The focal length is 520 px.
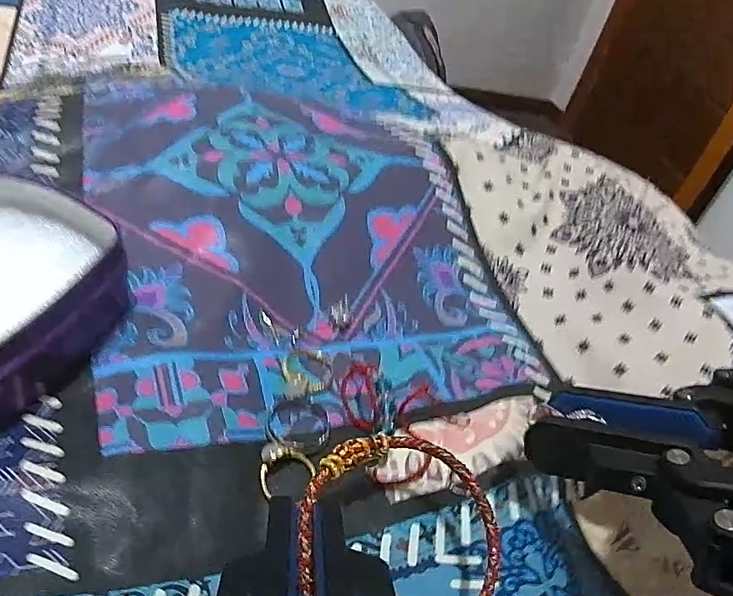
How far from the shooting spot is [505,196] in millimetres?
298

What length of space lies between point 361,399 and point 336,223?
0.087m

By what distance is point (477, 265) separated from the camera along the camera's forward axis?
26.9cm

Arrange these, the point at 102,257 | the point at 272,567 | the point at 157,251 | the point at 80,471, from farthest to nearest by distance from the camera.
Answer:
the point at 157,251
the point at 102,257
the point at 80,471
the point at 272,567

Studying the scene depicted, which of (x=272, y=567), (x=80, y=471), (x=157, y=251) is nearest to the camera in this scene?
(x=272, y=567)

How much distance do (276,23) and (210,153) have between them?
452 millimetres

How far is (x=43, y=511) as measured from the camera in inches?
4.49

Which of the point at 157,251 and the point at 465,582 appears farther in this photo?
the point at 157,251

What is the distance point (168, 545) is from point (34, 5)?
25.20 inches

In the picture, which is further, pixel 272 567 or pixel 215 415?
pixel 215 415

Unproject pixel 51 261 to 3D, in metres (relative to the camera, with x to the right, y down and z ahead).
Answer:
(-0.105, -0.016, 0.151)

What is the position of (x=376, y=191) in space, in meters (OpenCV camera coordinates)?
(0.006, -0.053, 0.252)

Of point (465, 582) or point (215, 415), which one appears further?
point (215, 415)

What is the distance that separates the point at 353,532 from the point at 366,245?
0.434 ft

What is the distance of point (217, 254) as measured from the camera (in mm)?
204

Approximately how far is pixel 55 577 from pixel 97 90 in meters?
0.248

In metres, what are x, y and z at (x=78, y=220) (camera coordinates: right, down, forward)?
(-0.100, -0.031, 0.161)

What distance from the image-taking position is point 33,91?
0.236 m

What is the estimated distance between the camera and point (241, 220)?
215 millimetres

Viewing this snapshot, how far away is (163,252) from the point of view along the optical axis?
0.199m

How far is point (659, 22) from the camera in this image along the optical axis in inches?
60.40

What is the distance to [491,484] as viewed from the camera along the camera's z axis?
6.63 inches

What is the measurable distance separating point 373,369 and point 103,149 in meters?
0.163
